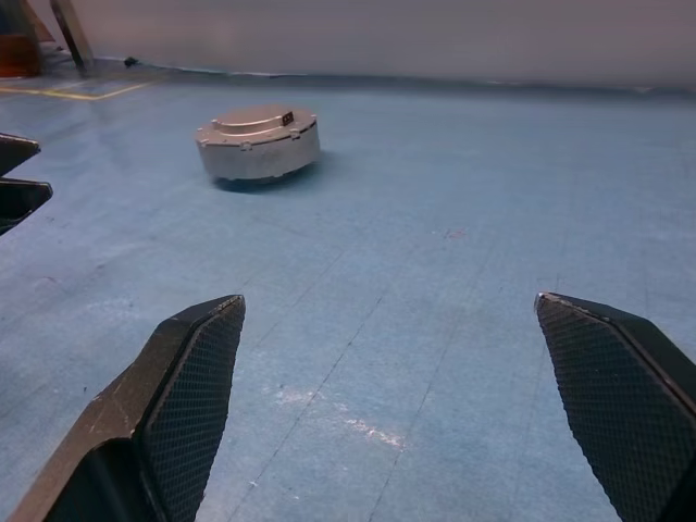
Now find how far the spot at (569, 411) is from the spot at (440, 309). [metres] Digits only. 0.132
Distance of the spot at (51, 357) from the lens, in metres? Digits only. 0.217
When you look at this photo, can you tell me which of the two, the spot at (580, 213) or the spot at (350, 420), is positioned farther away from the camera that took it? spot at (580, 213)
Can you estimate how far the spot at (388, 227) is from the spot at (51, 357), in metres? Digits only. 0.209
